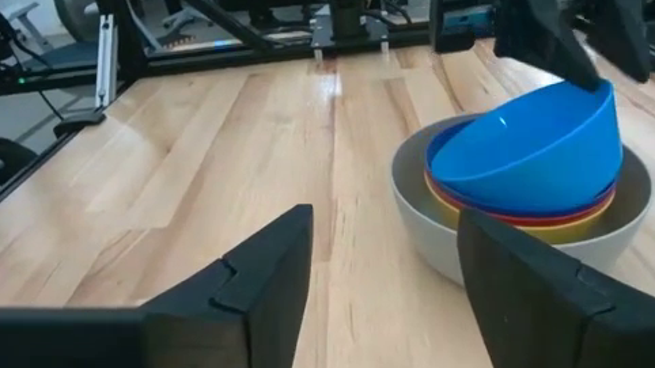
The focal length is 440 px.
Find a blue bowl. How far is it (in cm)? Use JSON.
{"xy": [533, 159], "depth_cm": 22.5}
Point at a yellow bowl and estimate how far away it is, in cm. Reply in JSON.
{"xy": [568, 232], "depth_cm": 23.6}
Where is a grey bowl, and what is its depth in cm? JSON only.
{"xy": [598, 250], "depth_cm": 22.7}
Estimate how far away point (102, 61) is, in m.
0.675
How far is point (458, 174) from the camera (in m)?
0.287
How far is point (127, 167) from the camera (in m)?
0.476
